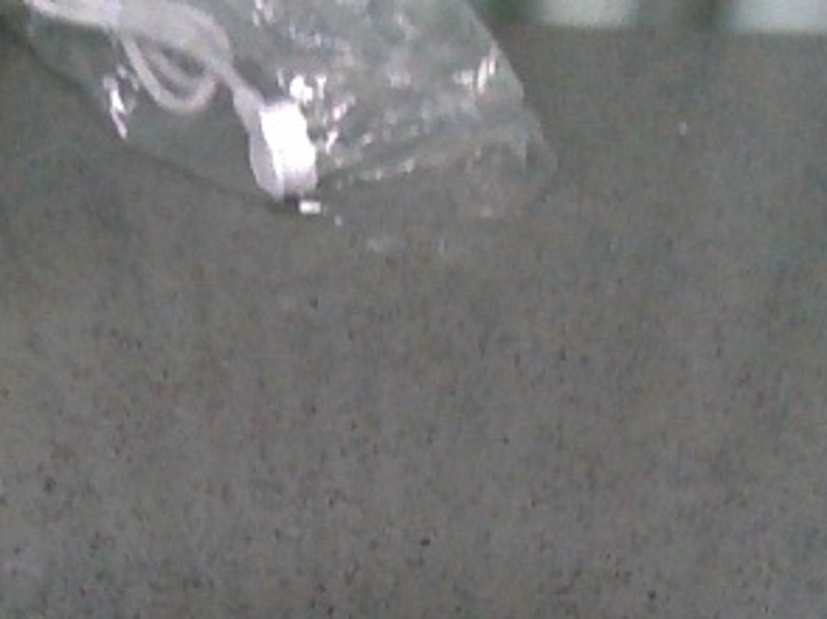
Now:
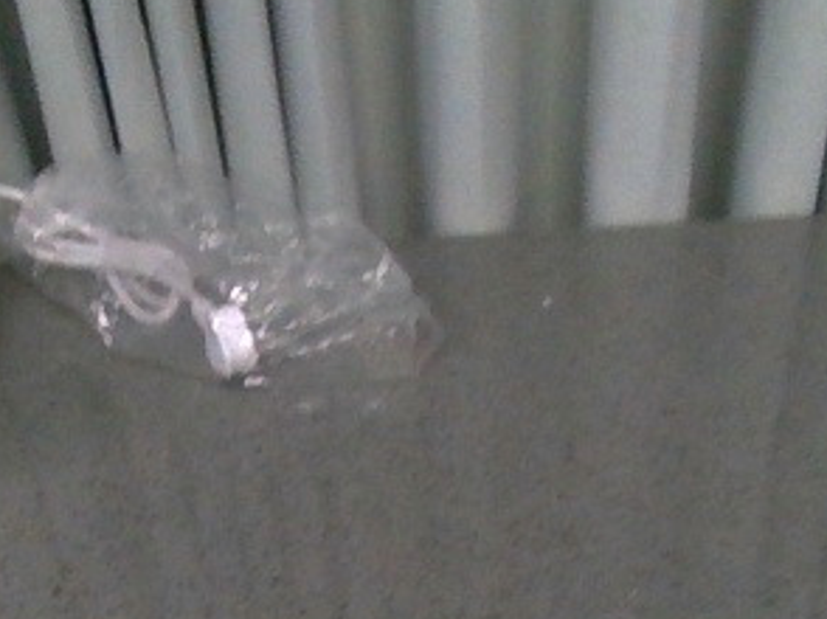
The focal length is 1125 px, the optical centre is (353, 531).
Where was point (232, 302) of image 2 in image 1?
[290, 98]
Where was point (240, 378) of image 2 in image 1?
[294, 201]
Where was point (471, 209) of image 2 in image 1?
out of view
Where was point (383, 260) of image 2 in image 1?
[489, 58]
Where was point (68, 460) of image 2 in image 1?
[68, 294]
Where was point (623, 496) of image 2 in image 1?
[786, 415]
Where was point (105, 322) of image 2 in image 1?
[119, 105]
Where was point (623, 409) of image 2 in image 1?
[783, 289]
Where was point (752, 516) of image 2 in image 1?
out of view
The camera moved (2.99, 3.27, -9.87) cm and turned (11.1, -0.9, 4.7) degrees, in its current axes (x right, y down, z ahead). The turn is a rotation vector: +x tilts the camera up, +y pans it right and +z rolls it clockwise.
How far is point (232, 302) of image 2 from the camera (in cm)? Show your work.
Match in image 1: (290, 98)
Lens distortion: small
With the camera's turn undone = (290, 98) rotated by (-11.1, 0.9, -4.7) degrees = (286, 339)
Shift in x = 286 - 232 = 54 px
Pixels from centre = 286 - 353 = -67 px
Depth = (focal length · move right - pixels from centre · move ahead) / shift = (1125 · 2.99 - (-67) · (-9.87)) / 54 = (3363.75 - 661.29) / 54 = 2702.46 / 54 = 50.0 cm
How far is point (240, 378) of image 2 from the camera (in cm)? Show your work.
Match in image 1: (294, 201)
Lens distortion: small
With the camera's turn undone = (294, 201) rotated by (-11.1, 0.9, -4.7) degrees = (296, 433)
Shift in x = 296 - 240 = 56 px
Pixels from centre = 296 - 353 = -57 px
Depth = (focal length · move right - pixels from centre · move ahead) / shift = (1125 · 2.99 - (-57) · (-9.87)) / 56 = (3363.75 - 562.59) / 56 = 2801.16 / 56 = 50.0 cm
